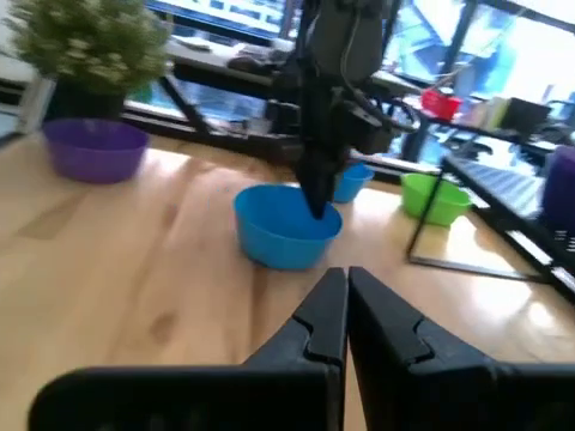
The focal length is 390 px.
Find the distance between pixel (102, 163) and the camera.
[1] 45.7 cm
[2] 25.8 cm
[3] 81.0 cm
[1] 45.7 cm
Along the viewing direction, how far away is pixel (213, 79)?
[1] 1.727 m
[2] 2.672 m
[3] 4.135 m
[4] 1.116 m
[4] 1.116 m
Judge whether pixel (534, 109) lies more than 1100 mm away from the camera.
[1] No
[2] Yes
[2] Yes
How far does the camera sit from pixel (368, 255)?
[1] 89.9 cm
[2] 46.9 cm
[2] 46.9 cm
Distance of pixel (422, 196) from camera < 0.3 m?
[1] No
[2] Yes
[1] No
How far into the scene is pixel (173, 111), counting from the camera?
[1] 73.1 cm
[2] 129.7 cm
[1] 73.1 cm
